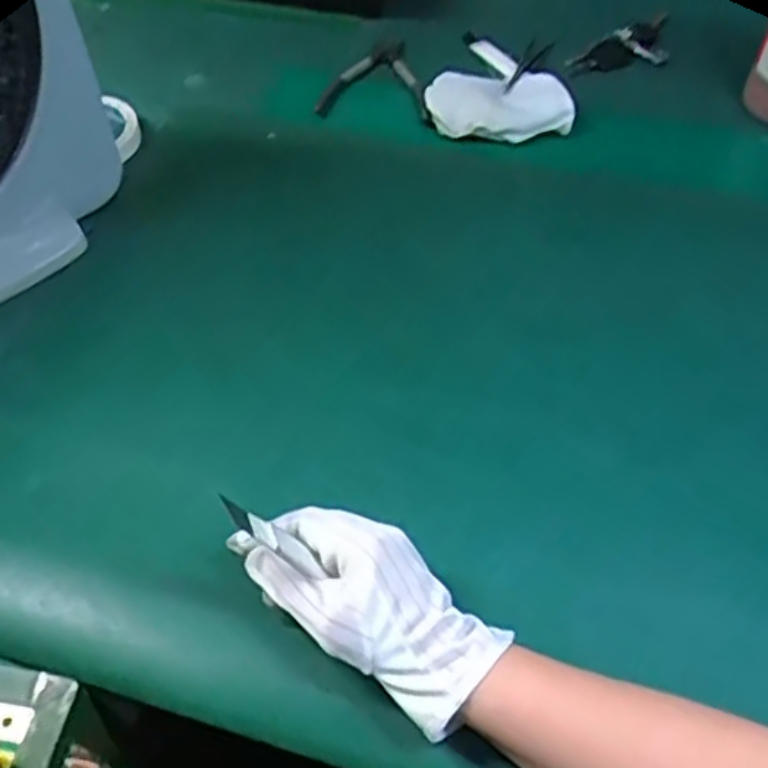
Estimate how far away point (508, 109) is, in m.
0.730
